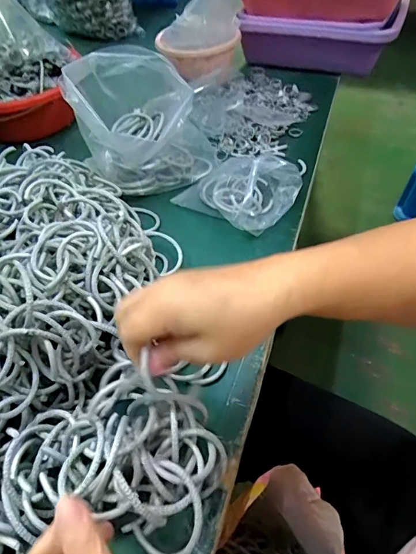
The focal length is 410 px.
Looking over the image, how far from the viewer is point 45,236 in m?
0.38

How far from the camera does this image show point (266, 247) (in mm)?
502

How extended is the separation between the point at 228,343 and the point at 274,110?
54.0cm

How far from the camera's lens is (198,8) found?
2.390 feet

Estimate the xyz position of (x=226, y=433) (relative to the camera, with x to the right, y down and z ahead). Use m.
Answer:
(0.016, 0.137, 0.360)

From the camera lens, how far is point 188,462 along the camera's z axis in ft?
0.99

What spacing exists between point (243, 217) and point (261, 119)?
9.46 inches

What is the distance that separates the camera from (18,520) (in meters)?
0.28

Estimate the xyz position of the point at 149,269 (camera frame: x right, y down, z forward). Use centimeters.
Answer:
(-5.7, -0.8, 40.3)

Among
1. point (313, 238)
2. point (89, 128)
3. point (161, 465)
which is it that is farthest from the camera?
point (313, 238)

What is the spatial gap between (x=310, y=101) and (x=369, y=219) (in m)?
1.00

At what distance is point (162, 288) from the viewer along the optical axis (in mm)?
260

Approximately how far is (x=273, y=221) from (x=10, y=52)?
0.49 metres

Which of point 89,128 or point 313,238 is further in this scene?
point 313,238

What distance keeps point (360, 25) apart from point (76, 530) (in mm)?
735

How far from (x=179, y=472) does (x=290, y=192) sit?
379 mm

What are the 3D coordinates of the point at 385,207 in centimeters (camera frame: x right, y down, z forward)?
(68.4, -26.8, 159.3)

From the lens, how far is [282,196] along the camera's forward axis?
1.783ft

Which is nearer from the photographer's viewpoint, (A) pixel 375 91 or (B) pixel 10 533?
(B) pixel 10 533

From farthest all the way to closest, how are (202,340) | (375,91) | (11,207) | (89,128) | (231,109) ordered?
(375,91) > (231,109) > (89,128) > (11,207) > (202,340)

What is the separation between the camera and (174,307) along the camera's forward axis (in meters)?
0.25

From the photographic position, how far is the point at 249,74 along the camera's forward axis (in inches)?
30.26

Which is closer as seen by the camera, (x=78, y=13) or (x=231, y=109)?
(x=231, y=109)
